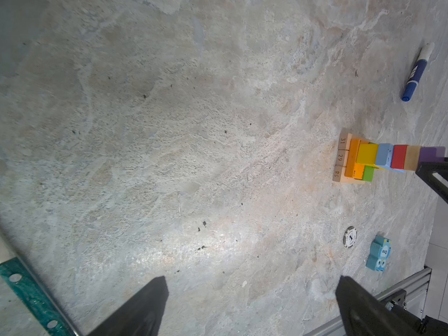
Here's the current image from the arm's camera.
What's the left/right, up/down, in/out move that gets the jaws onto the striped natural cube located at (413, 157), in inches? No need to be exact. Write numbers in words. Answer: Eight inches to the right, then zero inches up, then six inches forward.
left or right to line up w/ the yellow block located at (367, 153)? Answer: Right.
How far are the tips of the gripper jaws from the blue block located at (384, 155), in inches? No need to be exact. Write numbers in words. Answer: Ten inches.
